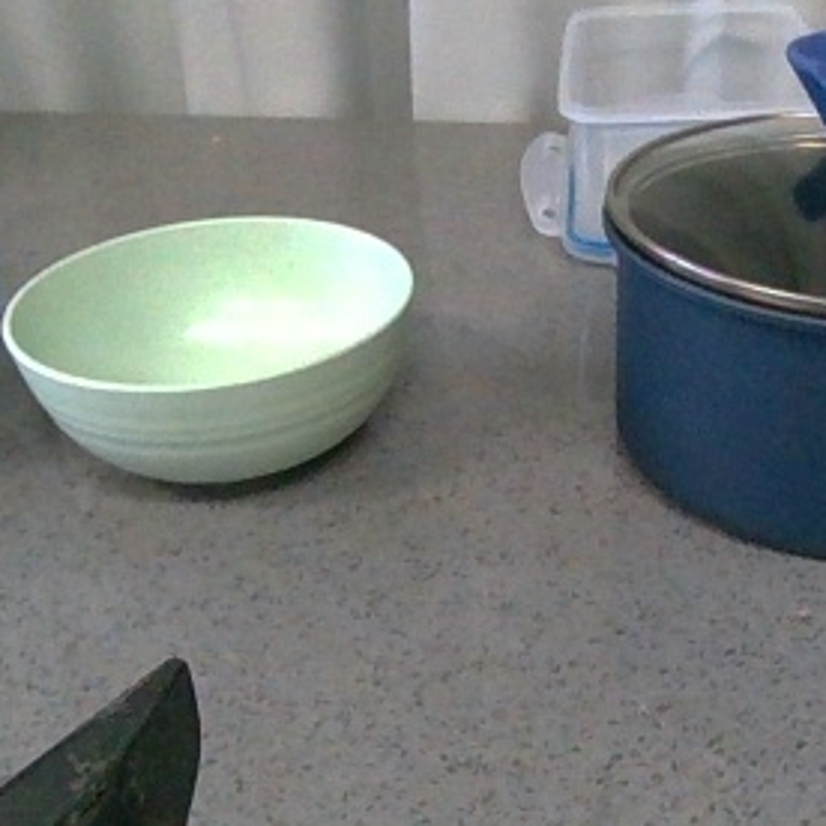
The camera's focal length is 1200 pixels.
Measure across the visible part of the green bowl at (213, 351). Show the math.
Physical span: about 12.3 cm
Opposite edges: (10, 351), (402, 351)
Apparent span = 402 - 10 = 392 px
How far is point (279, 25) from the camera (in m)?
0.730
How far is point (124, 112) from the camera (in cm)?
77.2
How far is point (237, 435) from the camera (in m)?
0.358
